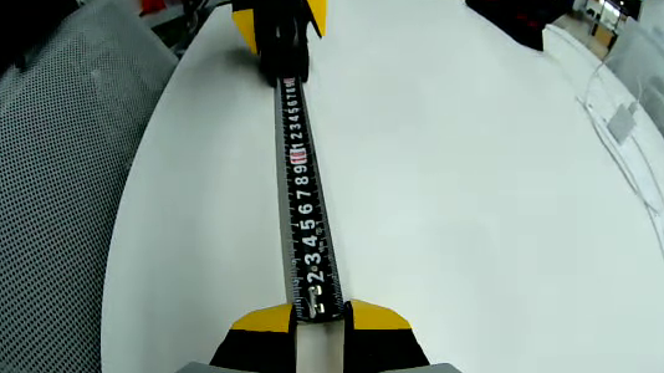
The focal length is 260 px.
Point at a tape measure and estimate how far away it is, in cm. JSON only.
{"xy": [316, 292], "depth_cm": 12.1}
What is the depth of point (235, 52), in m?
0.290
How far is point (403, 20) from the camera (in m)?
0.327
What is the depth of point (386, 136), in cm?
19.3
